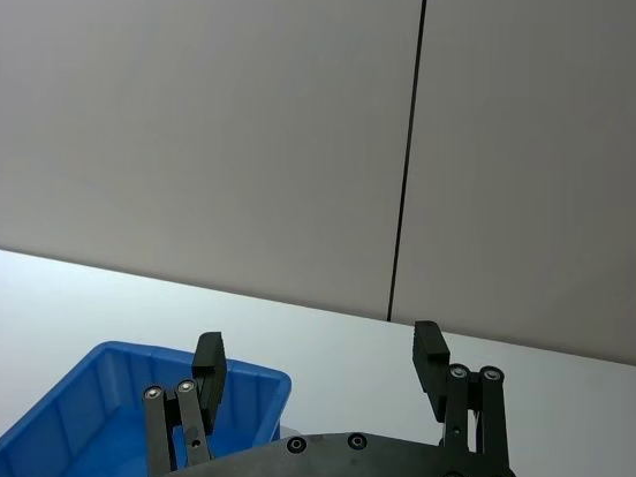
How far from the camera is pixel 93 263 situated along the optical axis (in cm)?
67.8

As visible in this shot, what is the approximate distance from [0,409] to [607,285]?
625 mm

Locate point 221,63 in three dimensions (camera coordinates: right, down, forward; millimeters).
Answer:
(-111, -201, 511)

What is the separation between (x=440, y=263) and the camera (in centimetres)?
53.6

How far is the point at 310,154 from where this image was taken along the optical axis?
52.6cm

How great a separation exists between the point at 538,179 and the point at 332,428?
322 mm

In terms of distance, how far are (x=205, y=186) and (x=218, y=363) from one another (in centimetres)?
44.7

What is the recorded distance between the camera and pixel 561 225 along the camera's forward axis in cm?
48.3

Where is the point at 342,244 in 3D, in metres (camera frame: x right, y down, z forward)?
(0.030, 0.008, 0.560)

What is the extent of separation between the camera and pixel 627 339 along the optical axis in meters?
0.511

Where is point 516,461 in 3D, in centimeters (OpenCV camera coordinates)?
(16.9, 19.0, 39.3)

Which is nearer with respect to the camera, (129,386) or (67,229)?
(129,386)

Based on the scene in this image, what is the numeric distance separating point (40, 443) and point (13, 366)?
0.186 meters

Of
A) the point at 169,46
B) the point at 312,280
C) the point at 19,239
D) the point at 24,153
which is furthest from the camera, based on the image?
the point at 19,239

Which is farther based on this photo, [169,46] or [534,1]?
[169,46]

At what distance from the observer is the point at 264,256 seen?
59.7 cm

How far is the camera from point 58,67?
1.859ft

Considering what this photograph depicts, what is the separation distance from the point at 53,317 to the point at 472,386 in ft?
1.819

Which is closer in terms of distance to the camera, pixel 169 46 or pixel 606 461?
pixel 606 461

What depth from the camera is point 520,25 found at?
0.422 metres

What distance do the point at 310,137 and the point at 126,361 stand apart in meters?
0.301

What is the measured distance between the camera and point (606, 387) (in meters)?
0.480

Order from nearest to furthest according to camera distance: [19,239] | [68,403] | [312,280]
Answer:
[68,403] → [312,280] → [19,239]
